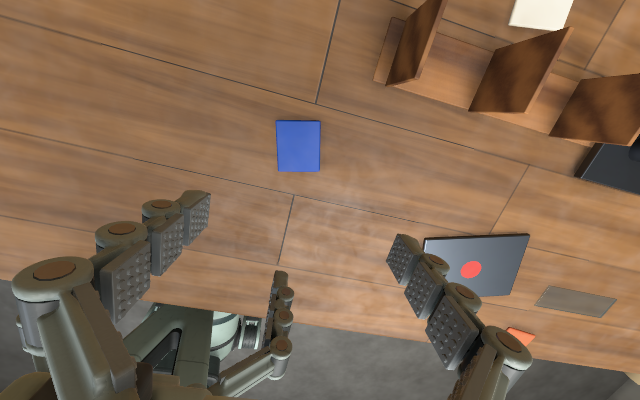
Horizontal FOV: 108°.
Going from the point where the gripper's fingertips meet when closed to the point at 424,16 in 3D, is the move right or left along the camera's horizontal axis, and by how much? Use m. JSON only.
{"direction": "right", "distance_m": 0.110}

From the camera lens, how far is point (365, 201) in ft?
1.189

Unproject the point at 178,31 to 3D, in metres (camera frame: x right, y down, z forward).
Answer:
(-0.164, -0.195, 0.272)

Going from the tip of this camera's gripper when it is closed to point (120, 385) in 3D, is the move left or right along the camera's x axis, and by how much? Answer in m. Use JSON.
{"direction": "left", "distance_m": 0.032}

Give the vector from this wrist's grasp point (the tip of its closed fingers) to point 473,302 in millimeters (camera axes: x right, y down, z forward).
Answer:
(75, 25, -48)

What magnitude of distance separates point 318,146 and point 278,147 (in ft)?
0.179

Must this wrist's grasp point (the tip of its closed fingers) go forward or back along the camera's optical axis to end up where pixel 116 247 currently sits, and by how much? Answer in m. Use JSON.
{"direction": "back", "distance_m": 0.069}

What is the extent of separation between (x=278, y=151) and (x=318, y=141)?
5.7 centimetres

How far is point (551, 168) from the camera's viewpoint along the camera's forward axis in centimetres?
35.8

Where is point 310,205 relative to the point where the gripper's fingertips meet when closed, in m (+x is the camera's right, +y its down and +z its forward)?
(-0.005, -0.010, 0.212)

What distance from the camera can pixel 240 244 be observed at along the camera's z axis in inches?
14.90

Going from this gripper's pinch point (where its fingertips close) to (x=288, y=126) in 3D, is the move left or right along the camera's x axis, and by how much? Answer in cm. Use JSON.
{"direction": "left", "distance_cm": 3.2}

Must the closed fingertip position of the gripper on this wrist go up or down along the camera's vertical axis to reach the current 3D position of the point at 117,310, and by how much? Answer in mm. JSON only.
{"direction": "down", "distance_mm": 17}

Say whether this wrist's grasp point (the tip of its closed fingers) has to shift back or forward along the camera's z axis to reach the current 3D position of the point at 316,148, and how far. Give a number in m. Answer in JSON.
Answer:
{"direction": "forward", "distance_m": 0.176}

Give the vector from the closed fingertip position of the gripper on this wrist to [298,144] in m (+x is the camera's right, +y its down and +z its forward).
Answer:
(-0.020, -0.094, 0.173)

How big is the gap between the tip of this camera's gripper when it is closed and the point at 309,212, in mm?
216

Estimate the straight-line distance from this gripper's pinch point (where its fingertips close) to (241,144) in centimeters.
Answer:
22.1

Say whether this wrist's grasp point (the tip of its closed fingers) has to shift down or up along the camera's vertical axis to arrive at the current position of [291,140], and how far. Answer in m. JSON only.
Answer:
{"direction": "up", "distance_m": 0.099}

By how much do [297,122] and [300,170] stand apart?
6.5cm

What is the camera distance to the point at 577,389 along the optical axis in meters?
2.048
